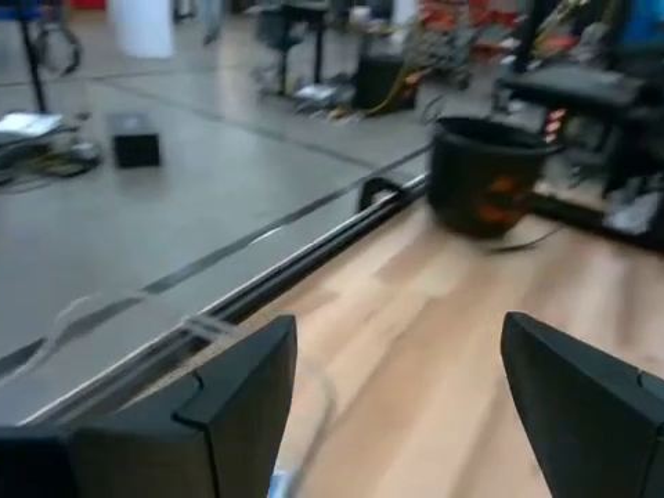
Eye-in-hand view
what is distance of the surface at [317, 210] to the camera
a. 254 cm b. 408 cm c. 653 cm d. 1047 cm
a. 254 cm
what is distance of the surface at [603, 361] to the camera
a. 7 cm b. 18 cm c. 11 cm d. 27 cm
a. 7 cm
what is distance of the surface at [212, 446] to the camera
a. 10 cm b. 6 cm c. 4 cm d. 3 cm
b. 6 cm
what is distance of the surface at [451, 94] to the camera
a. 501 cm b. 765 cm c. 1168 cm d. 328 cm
a. 501 cm
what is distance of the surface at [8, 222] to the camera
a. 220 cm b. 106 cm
a. 220 cm
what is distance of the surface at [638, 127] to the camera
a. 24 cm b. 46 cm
b. 46 cm
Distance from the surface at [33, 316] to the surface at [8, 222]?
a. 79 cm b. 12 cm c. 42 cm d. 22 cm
a. 79 cm
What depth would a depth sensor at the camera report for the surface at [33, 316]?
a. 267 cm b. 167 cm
b. 167 cm
